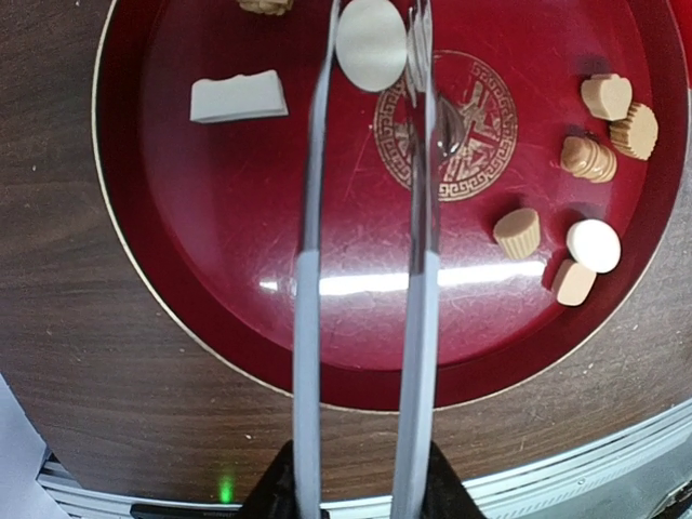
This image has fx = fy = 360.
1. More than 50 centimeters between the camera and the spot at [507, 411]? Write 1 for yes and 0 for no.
0
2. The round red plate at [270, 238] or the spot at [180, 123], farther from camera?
the round red plate at [270, 238]
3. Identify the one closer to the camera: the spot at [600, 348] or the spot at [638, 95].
the spot at [638, 95]
